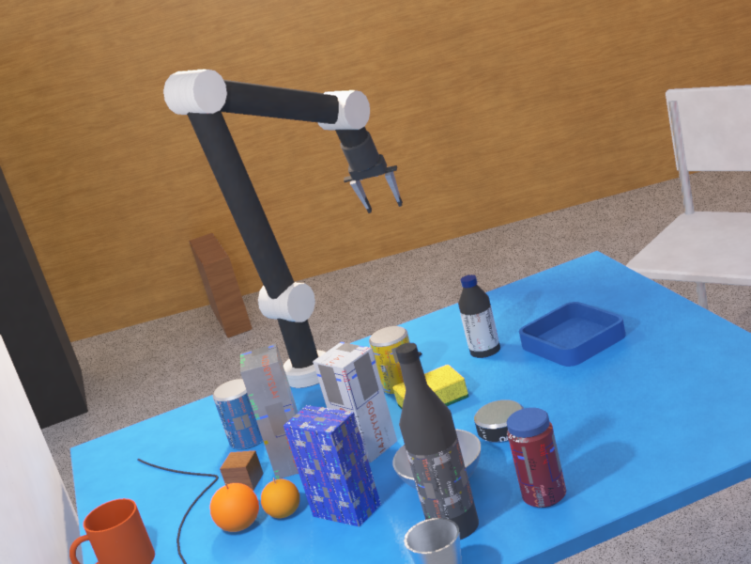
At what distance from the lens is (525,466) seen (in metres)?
1.554

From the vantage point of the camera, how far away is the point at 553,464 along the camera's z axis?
155.5cm

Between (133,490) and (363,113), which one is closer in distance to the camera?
(133,490)

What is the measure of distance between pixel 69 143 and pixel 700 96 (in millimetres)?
2696

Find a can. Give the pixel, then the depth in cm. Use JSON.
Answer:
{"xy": [237, 415], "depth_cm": 193.2}

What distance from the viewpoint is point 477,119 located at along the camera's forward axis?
15.560 feet

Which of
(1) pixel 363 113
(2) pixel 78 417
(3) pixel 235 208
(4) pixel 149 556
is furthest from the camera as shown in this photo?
(2) pixel 78 417

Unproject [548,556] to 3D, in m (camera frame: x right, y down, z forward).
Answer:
(0.240, 0.380, 1.498)

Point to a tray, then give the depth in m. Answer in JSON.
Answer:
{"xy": [572, 333], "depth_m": 2.054}

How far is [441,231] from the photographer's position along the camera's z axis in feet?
16.122

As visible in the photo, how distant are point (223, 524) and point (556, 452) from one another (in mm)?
534

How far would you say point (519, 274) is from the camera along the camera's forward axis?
4.370m

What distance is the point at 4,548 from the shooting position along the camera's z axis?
4.556ft

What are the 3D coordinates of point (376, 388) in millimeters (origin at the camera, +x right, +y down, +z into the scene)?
(2, 178, 1807)

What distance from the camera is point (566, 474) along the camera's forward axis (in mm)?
1644

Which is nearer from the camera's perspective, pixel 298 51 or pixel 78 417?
pixel 78 417

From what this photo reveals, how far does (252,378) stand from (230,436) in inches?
9.28

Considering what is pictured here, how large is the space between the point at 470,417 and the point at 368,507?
0.949ft

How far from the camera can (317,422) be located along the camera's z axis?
1.626 meters
